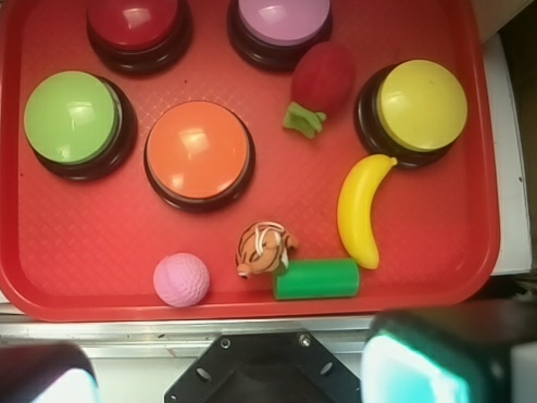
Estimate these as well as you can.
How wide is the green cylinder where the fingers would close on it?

I'd estimate 30 mm.

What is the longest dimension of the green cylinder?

My estimate is 62 mm.

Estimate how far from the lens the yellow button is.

Looks like 256 mm.

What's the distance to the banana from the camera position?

270 mm or so.

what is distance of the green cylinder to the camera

About 265 mm.

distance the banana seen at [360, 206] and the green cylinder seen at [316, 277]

Somewhere around 63 mm.

